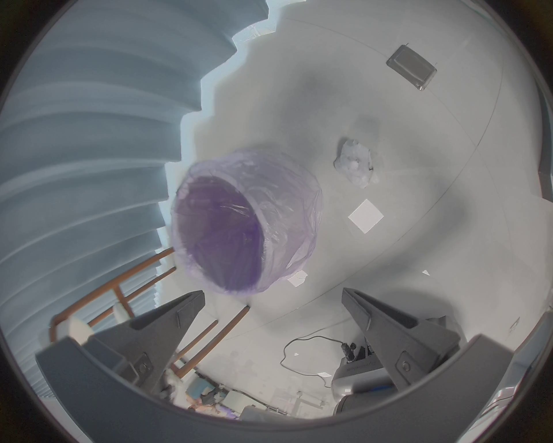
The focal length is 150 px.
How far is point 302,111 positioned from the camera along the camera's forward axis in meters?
0.335

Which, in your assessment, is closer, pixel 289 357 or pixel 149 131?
pixel 149 131

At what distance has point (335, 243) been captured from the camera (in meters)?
0.402

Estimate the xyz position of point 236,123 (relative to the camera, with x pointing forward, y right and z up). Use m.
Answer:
(0.404, -0.121, 0.300)

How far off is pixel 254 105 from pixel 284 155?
18.3 cm

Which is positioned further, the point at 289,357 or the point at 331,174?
the point at 289,357

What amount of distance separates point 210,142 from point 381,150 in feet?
1.701

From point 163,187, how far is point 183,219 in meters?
0.437

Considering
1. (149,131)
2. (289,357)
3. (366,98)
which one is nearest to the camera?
(366,98)

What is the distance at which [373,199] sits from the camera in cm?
33.1

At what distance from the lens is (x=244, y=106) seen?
380 millimetres

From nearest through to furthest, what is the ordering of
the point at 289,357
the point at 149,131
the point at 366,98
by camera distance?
the point at 366,98 < the point at 149,131 < the point at 289,357

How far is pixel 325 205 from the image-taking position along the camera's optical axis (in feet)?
1.263

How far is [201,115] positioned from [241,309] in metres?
0.849

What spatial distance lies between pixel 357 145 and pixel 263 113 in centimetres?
28.1

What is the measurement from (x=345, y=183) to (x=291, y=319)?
22.02 inches

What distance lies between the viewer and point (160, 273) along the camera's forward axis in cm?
92.5

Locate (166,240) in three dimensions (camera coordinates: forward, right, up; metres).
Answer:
(0.735, -0.627, -0.111)

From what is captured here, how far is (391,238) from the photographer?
335 millimetres

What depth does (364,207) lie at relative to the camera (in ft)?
1.136

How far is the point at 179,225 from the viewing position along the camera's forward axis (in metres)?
0.265

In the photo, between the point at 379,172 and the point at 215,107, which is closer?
the point at 379,172

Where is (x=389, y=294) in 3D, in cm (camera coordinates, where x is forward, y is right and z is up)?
(37.2, 36.0, -23.3)
